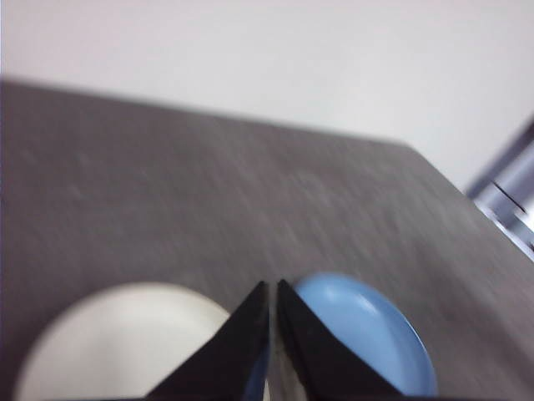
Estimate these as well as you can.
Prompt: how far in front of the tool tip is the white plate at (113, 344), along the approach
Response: 0.177 m

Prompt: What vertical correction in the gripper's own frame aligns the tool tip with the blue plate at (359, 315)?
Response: 0.252 m down

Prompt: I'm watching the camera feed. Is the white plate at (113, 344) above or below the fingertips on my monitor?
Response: below

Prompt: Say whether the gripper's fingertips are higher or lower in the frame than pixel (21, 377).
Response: higher

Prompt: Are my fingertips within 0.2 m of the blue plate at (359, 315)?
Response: no

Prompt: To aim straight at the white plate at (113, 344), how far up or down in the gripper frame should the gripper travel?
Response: 0.175 m down

